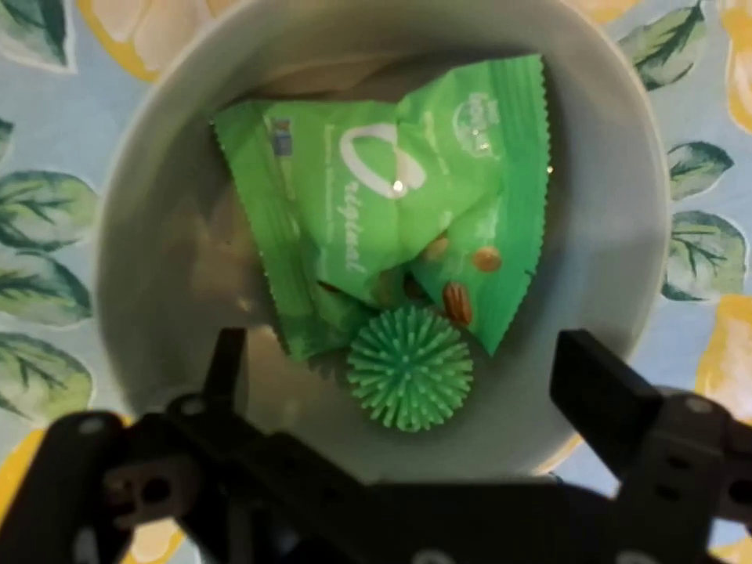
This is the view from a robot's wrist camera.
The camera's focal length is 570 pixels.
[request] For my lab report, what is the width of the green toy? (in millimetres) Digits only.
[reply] 37
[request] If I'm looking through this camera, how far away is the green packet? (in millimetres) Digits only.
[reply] 159
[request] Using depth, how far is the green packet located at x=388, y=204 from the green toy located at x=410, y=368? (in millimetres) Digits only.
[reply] 50
